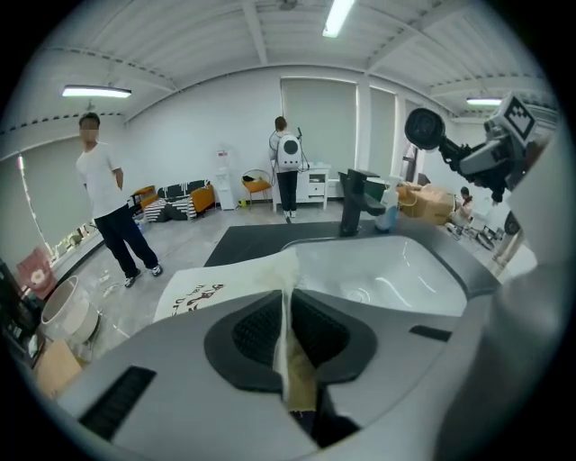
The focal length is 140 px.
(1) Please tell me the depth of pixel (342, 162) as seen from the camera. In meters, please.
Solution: 2.59
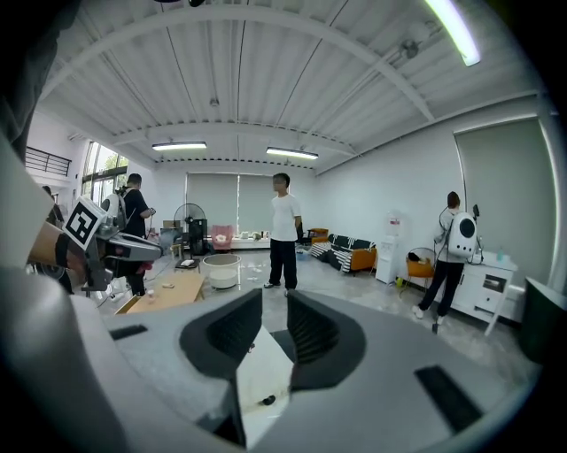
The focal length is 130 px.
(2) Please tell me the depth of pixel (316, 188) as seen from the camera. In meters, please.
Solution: 4.58
